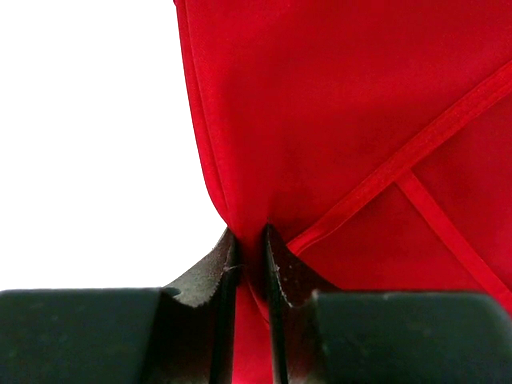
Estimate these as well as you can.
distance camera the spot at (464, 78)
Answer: Approximately 12.1cm.
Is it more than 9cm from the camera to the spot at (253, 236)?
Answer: yes
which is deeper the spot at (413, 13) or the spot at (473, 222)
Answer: The spot at (473, 222), by depth.
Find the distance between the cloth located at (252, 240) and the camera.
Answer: 13.9cm or so.
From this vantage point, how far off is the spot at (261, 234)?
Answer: Depth: 14.0cm.
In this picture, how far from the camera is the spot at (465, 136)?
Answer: 12.8cm.
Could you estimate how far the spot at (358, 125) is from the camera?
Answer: 12.6cm or so.
